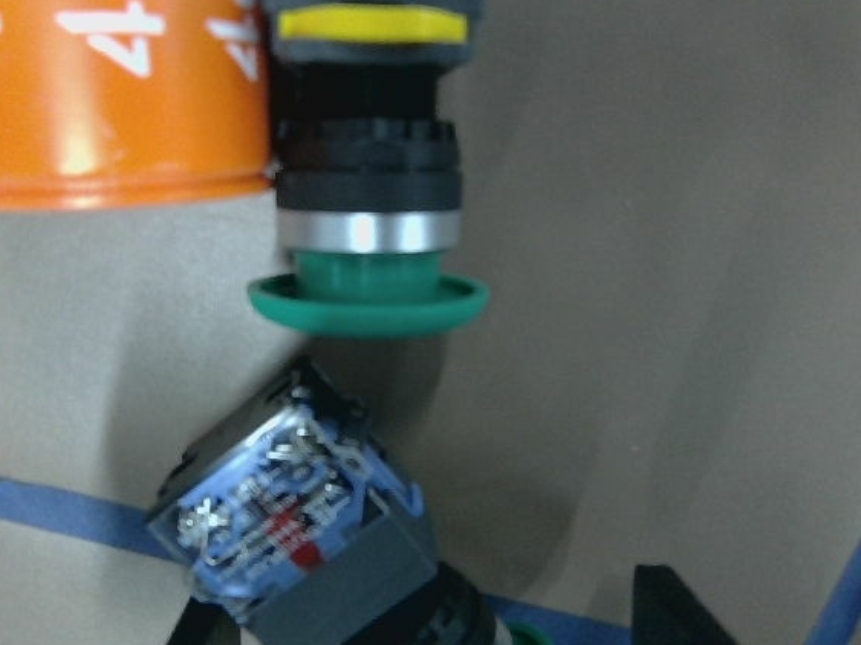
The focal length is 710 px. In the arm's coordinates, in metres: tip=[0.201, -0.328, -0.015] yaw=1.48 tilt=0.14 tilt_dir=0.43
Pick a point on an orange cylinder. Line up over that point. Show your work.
Orange cylinder: at (84, 89)
Where the gripper would land: (430, 591)
Error right in the picture ≈ -0.047 m
Error up in the picture ≈ 0.103 m
Picture right, in the arm's axes = (cos(yaw), sin(yaw)) = (cos(1.48), sin(1.48)) = (0.091, 0.996)
Picture up, in the arm's axes = (-sin(yaw), cos(yaw)) = (-0.996, 0.091)
Move = error right × picture right + error up × picture up = -0.047 × (0.091, 0.996) + 0.103 × (-0.996, 0.091) = (-0.107, -0.037) m
Target = tip + move = (0.201, -0.328) + (-0.107, -0.037) = (0.094, -0.365) m
Length of the move = √((-0.107)² + (-0.037)²) = 0.113 m
Lined up before moving (within 0.02 m)? 0.113 ≥ 0.02, so no
